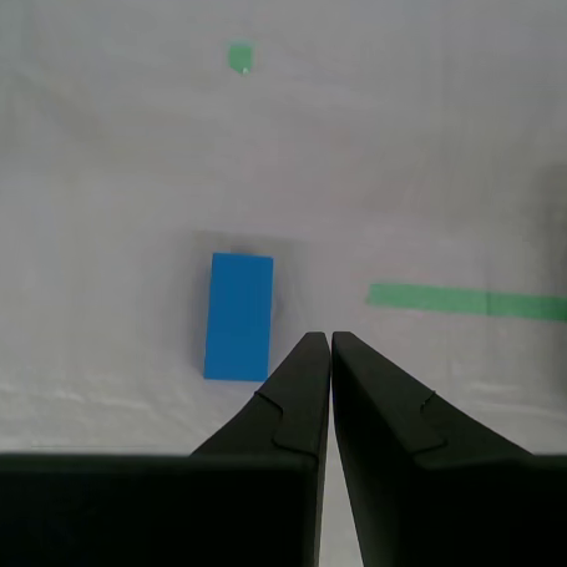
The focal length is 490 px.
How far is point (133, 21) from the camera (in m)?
0.383
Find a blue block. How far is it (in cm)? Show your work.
Location: (241, 285)
Endpoints: (235, 379), (244, 255)
Size in the image = √((244 - 235)² + (379 - 255)²) = 124 px
Real size ≈ 8.0 cm
Distance from the camera = focal length · real size / size in the image = 490 · 8.0 / 124 = 31.6 cm
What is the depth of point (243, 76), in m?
0.383
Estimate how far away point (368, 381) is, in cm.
7.7
